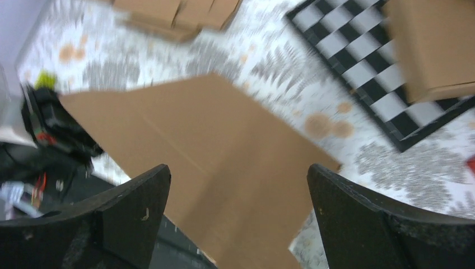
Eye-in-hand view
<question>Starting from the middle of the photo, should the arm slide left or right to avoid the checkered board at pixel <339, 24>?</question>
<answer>left</answer>
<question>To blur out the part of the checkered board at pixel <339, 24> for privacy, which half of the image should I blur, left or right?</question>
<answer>right</answer>
